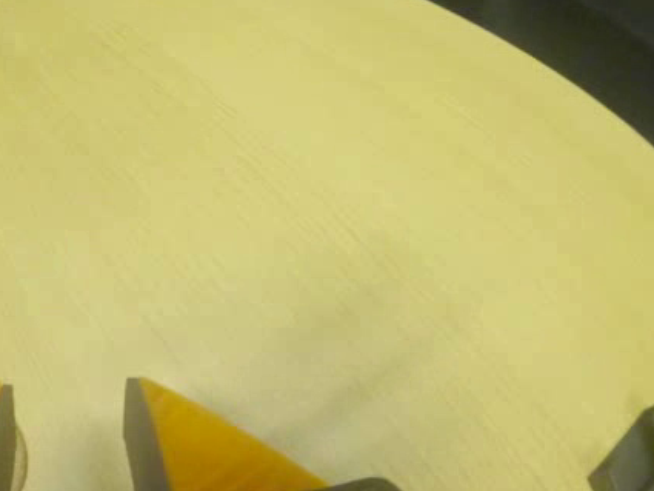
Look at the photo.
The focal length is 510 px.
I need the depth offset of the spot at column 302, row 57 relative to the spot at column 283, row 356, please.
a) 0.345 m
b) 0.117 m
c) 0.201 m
b
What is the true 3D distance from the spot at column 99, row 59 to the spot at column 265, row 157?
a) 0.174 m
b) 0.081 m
a
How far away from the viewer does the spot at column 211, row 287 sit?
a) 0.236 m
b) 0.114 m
a
